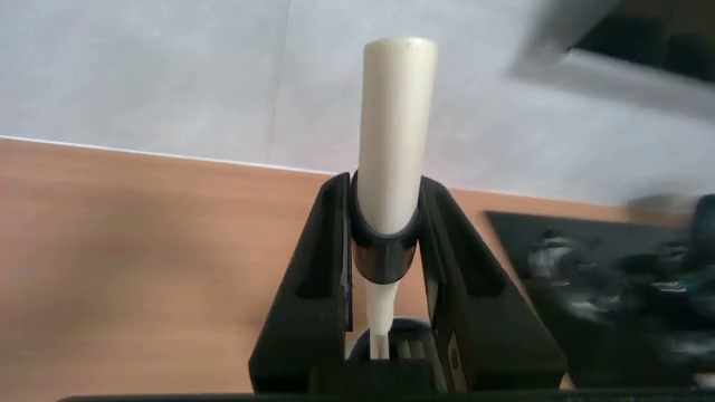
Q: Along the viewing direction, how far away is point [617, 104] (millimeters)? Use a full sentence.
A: The estimated depth of point [617, 104] from the camera is 820 millimeters.
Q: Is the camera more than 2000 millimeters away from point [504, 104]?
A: no
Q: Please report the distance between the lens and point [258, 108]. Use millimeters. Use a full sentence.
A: Point [258, 108] sits 683 millimeters from the camera.
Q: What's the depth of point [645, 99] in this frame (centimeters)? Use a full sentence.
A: Looking through the camera, point [645, 99] is about 82.1 centimeters away.
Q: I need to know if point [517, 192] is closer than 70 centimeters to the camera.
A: no
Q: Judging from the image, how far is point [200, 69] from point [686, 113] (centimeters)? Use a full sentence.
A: From point [200, 69] to point [686, 113] it is 111.4 centimeters.
